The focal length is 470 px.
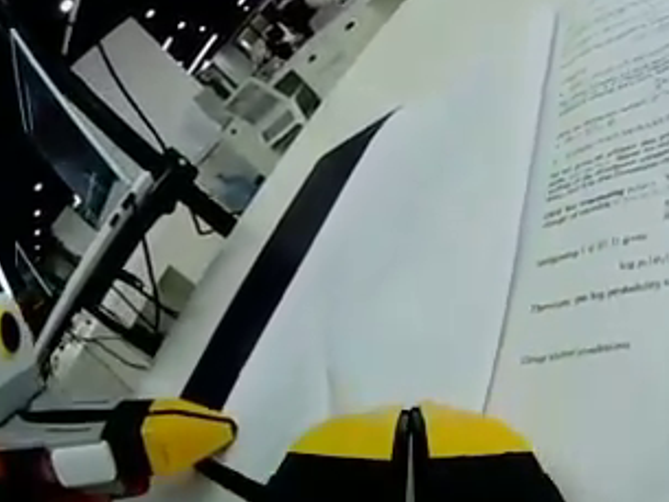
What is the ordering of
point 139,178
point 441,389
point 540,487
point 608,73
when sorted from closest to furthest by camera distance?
point 540,487 < point 441,389 < point 608,73 < point 139,178

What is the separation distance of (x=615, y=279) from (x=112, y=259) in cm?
50.9

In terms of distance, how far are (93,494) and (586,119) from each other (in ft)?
0.99

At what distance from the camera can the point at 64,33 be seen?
361.7cm

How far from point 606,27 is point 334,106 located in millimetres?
497

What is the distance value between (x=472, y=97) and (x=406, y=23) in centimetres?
54.1

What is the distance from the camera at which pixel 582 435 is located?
0.09 meters

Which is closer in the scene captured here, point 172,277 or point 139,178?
point 139,178

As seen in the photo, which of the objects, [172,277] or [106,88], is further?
[106,88]

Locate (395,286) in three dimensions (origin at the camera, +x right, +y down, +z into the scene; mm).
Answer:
(26, 15, 194)

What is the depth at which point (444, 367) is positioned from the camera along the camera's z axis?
0.14 meters

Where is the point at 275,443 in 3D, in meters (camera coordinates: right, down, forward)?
(-0.027, 0.084, 0.189)

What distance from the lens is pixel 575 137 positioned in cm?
15.4

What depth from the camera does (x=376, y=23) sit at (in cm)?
240.2

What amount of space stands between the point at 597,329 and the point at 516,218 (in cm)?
6.4

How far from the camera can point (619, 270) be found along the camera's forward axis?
10.4 cm

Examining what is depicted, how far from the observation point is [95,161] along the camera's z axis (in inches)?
19.14

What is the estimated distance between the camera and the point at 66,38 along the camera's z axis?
12.126ft

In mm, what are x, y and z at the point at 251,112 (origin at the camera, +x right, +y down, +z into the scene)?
(-640, -1013, 3320)

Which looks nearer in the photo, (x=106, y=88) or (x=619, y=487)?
(x=619, y=487)

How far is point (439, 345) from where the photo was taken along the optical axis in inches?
5.74

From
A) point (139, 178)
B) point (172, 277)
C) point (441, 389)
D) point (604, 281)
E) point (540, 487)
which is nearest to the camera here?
point (540, 487)

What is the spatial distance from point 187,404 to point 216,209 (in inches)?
18.66
